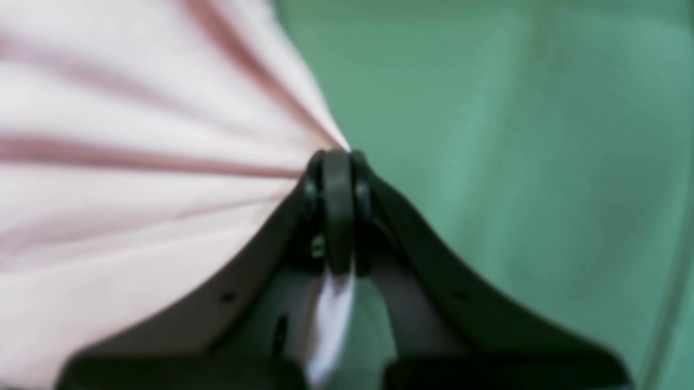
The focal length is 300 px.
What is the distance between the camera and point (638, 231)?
0.153 meters

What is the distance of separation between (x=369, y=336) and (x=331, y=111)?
9.4 centimetres

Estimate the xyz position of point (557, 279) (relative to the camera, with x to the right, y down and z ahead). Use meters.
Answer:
(0.101, 0.041, 0.143)

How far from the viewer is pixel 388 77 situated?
0.434ft

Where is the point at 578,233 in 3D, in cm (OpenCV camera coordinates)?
(11.4, 1.9, 14.6)

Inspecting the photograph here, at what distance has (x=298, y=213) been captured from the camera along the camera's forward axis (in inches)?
3.41

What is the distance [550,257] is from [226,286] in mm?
148

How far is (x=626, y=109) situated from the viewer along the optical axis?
0.512 feet

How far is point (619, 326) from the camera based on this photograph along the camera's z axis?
0.485 ft

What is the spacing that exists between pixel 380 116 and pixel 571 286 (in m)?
0.124

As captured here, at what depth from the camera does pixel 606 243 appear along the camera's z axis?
5.87 inches

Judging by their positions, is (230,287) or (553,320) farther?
(553,320)

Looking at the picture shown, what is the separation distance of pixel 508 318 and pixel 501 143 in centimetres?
10.9

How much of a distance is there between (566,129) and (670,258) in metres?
0.092

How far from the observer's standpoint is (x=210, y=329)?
50mm

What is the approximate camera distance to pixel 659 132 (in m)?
0.159

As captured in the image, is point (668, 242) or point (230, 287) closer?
point (230, 287)

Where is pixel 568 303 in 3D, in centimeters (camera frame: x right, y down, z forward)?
(10.7, 5.2, 14.3)

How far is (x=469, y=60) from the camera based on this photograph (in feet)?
0.461

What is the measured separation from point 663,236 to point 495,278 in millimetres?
103

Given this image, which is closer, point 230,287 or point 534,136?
point 230,287
